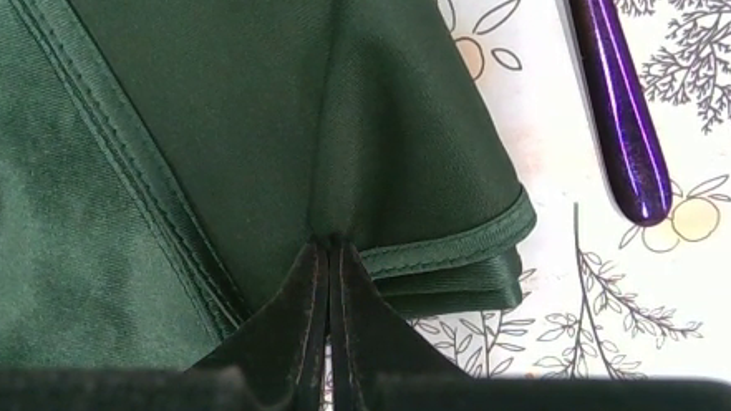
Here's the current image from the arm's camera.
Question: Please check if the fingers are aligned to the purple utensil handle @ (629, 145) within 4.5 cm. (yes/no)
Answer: no

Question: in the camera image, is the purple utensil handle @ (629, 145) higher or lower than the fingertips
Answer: higher

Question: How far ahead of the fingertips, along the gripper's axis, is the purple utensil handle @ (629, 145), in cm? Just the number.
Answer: 1.1

